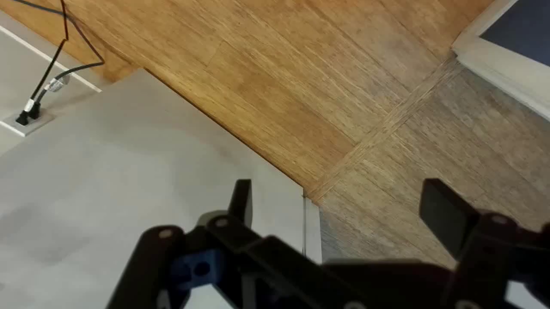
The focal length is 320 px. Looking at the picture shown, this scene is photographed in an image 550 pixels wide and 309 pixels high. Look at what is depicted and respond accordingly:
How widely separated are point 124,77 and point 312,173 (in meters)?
0.795

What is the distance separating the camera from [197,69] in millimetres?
1106

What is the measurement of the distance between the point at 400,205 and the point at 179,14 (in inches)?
43.69

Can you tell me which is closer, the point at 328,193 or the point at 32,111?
the point at 32,111

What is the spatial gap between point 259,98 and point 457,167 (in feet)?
2.623

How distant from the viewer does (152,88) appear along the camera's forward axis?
1217 millimetres

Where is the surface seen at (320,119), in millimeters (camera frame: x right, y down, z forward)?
(164, -135, 1159)

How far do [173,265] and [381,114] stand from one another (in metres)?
1.122

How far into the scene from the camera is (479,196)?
1.265 metres

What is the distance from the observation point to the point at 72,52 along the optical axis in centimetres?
111.0

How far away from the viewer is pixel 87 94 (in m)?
1.052

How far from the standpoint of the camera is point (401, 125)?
1145mm

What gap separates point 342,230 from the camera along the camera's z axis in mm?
1417

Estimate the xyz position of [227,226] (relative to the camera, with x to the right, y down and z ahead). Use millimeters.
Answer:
(-17, 25, 114)

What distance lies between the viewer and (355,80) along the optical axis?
1.077 meters

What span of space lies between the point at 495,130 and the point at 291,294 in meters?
1.308

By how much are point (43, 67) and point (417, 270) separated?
1.254 meters

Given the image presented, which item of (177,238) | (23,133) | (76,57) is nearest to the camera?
(177,238)

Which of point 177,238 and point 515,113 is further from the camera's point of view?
point 515,113

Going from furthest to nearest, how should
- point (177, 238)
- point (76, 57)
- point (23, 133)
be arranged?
point (76, 57) → point (23, 133) → point (177, 238)

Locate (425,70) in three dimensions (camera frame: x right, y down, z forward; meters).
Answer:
(0.494, -0.283, 1.040)

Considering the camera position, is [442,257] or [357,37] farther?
[442,257]

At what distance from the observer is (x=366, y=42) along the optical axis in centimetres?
101.1
